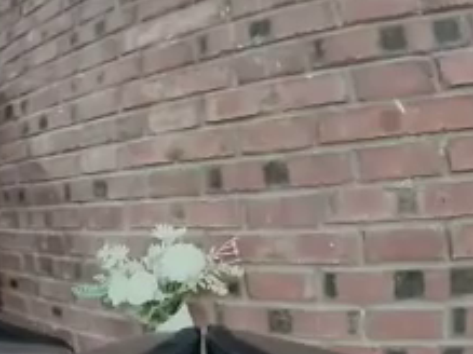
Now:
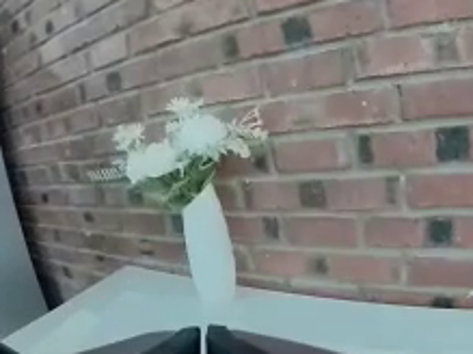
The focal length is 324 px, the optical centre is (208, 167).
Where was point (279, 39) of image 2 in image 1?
[260, 179]
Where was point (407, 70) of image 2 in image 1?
[371, 218]
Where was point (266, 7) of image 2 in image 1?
[251, 148]
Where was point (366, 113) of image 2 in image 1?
[332, 253]
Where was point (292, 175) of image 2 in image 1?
[262, 302]
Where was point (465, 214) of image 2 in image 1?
[418, 345]
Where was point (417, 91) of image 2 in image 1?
[380, 238]
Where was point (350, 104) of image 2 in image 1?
[319, 245]
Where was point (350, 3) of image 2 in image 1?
[326, 155]
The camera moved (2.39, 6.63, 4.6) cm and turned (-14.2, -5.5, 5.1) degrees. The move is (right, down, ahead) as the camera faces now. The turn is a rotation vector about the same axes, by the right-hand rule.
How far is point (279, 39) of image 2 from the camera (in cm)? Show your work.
In image 1: (260, 179)
Lens distortion: too large to triangulate
Depth by eye: about 43.0 cm
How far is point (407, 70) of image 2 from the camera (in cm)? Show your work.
In image 1: (371, 218)
Lens distortion: too large to triangulate
Depth by eye: about 35.7 cm
